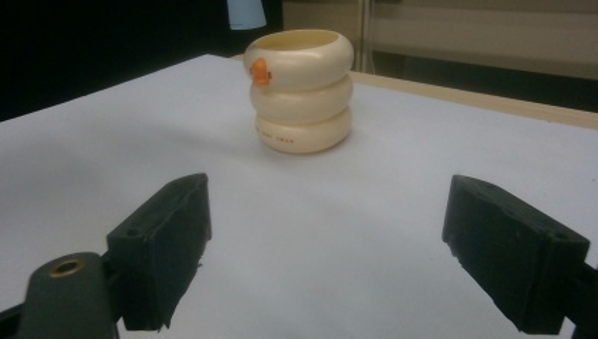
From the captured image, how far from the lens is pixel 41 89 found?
57.7 cm

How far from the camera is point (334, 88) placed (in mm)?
278

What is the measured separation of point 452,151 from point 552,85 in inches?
63.26

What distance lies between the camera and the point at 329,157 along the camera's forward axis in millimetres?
302

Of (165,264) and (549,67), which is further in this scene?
(549,67)

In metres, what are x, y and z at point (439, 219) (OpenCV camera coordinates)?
(0.105, 0.037, 0.227)

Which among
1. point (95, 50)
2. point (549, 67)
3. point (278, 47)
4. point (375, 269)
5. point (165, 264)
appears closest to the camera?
point (165, 264)

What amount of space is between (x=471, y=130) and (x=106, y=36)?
2.300ft

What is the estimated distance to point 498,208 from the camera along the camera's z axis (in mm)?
74

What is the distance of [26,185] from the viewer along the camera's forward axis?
0.298m

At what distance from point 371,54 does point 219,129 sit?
1509mm

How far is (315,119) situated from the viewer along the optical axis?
0.283m

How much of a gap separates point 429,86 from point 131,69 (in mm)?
634

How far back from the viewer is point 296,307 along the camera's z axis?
0.591ft

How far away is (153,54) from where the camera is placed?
0.726m

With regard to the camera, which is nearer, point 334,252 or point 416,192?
point 334,252

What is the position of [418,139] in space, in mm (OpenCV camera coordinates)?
(124, -31, 317)

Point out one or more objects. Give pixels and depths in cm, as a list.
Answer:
- cup (303,92): 26.9 cm
